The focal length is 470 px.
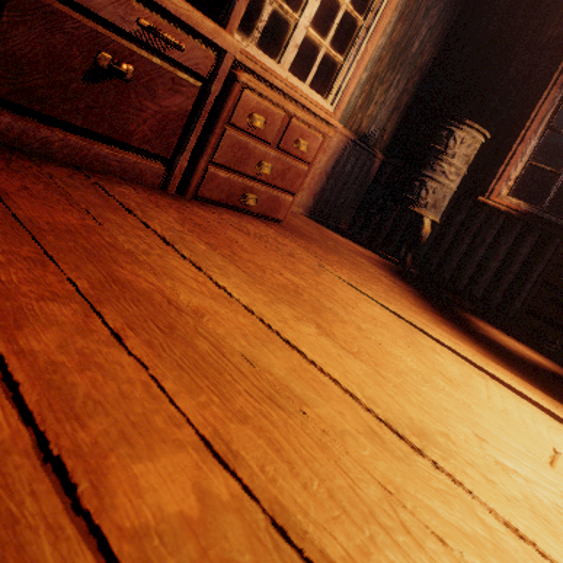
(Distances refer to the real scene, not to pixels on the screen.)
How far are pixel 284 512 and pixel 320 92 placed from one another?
3.71 metres

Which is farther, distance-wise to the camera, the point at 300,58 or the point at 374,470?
the point at 300,58

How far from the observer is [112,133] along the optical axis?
1927mm

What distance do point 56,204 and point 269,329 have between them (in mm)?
727

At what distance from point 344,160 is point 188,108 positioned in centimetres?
243

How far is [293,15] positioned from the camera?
307 centimetres

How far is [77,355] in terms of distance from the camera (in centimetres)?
74

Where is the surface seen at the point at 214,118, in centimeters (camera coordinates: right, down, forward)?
(-33, -82, 224)

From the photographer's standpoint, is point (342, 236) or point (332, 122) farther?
point (342, 236)

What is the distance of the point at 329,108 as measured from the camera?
3745 millimetres

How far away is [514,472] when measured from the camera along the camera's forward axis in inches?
45.4

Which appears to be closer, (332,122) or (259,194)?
(259,194)

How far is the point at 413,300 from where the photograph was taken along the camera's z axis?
9.07ft

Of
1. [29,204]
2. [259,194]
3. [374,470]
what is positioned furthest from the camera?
[259,194]

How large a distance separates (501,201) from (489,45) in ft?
5.01

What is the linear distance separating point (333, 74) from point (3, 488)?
3838mm

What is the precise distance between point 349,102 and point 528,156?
5.35 ft

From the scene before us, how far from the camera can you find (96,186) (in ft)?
5.67

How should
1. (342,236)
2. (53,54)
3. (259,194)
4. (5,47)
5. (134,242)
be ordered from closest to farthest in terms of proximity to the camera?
(134,242) → (5,47) → (53,54) → (259,194) → (342,236)

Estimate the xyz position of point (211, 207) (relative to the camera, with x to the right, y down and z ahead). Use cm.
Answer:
(-38, -41, 247)

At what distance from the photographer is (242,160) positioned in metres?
2.49

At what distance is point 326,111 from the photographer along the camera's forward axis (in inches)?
145

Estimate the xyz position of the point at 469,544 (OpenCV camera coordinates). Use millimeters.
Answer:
(299, 416, 794)
